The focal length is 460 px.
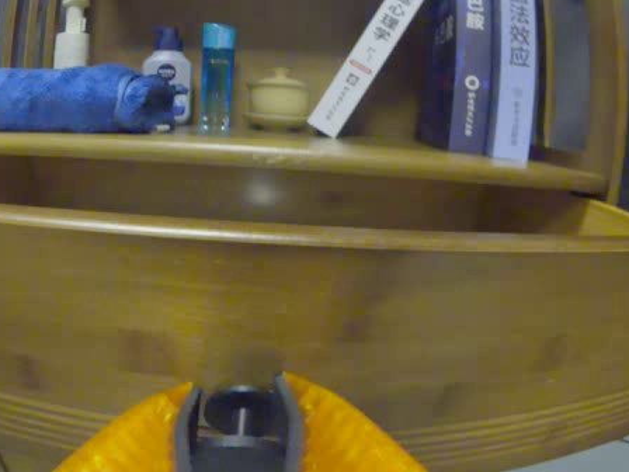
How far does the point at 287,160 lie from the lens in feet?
0.887

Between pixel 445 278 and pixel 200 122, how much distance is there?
465 millimetres

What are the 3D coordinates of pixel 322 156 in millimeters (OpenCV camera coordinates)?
(5, -54, 273)

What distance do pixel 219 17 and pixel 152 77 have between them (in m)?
0.264

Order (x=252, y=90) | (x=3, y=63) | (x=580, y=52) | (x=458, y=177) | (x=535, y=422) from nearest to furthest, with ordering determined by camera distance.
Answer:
1. (x=535, y=422)
2. (x=458, y=177)
3. (x=3, y=63)
4. (x=252, y=90)
5. (x=580, y=52)

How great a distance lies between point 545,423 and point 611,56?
29.0cm

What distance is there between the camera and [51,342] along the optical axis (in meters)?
0.142

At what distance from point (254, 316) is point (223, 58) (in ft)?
1.417

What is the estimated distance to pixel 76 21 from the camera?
17.16 inches

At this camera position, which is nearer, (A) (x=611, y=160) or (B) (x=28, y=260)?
(B) (x=28, y=260)

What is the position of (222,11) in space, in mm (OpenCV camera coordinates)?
(-113, -341, 535)

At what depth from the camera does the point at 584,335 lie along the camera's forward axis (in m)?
0.171

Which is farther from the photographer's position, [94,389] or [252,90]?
[252,90]

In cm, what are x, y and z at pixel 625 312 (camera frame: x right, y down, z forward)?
(14.4, 4.2, 17.2)

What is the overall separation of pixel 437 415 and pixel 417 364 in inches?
1.33

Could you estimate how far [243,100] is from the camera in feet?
1.865

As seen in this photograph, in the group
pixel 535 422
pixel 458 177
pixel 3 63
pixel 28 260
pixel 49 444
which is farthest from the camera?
pixel 3 63

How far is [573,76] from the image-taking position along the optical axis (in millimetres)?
647

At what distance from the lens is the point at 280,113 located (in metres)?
0.489

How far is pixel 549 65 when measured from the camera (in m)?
0.358

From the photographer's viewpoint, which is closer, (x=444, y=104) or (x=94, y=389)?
(x=94, y=389)

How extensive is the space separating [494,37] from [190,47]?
391 millimetres

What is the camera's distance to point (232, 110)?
1.847ft
